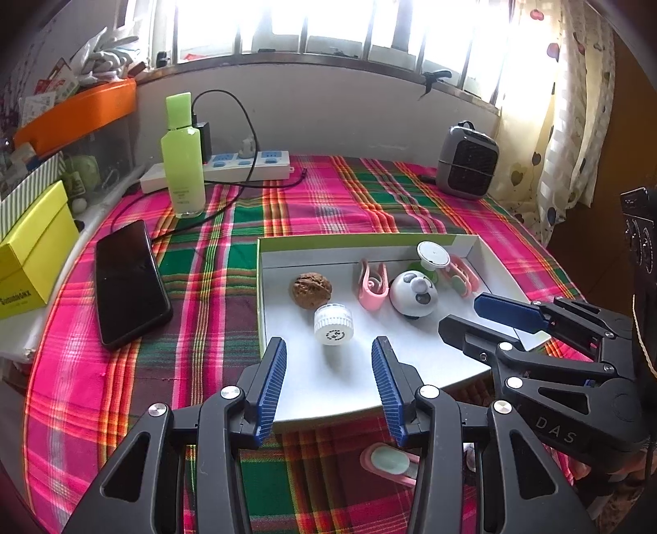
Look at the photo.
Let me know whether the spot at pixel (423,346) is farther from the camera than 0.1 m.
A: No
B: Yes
B

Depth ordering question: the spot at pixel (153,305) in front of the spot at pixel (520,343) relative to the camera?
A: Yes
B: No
B

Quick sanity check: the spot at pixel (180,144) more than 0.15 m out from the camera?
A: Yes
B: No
A

